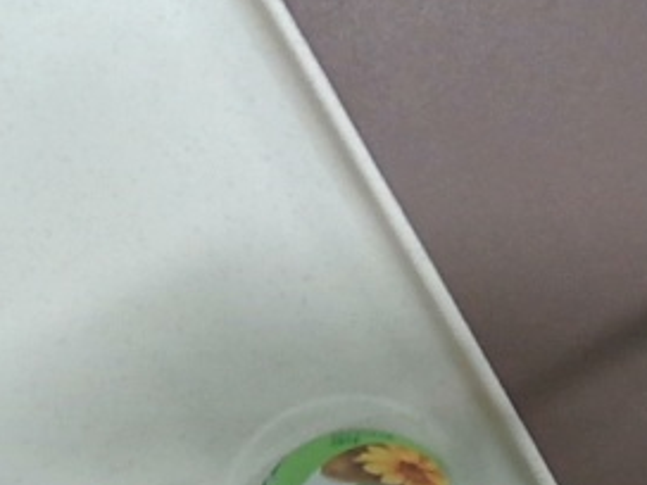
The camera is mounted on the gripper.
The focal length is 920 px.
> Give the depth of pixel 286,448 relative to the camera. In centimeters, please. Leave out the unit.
21.3
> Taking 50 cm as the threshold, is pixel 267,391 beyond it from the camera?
nope
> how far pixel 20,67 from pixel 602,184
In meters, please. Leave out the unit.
0.133
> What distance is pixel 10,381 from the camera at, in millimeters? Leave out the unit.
214
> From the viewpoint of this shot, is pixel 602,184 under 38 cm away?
yep
